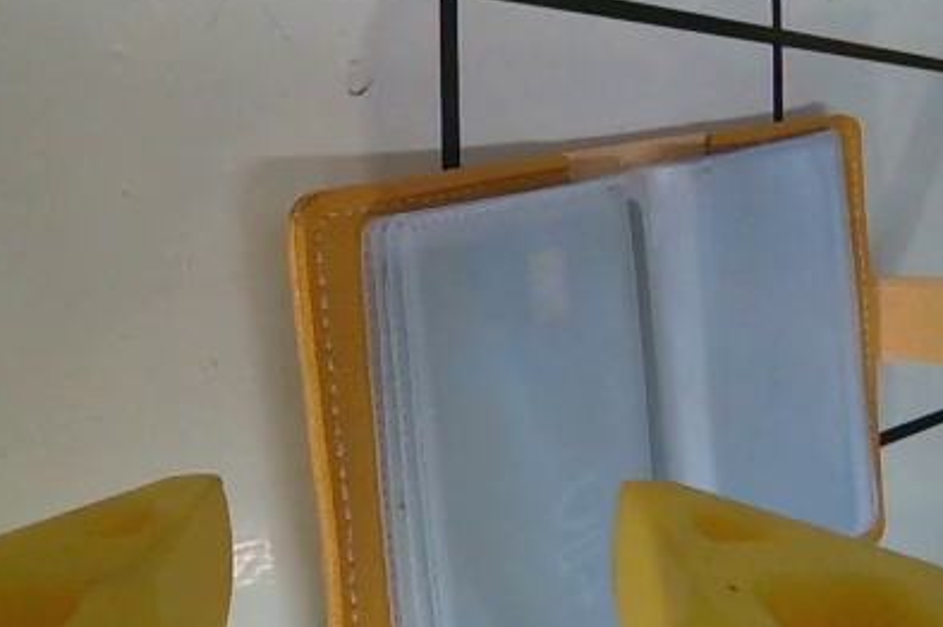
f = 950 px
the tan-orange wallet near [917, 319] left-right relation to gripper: right
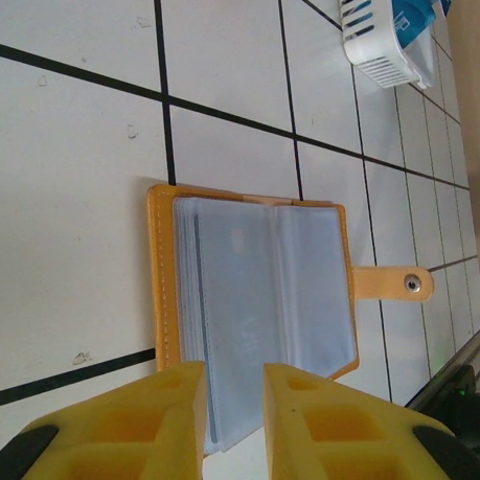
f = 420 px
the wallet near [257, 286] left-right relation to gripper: right
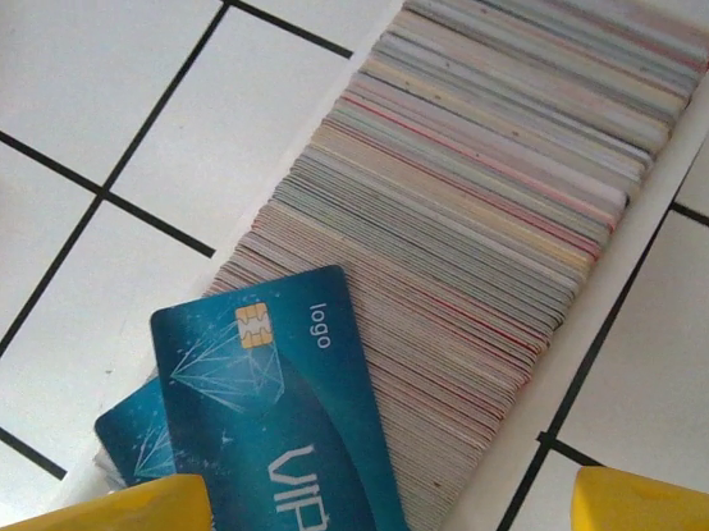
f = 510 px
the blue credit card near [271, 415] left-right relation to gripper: left
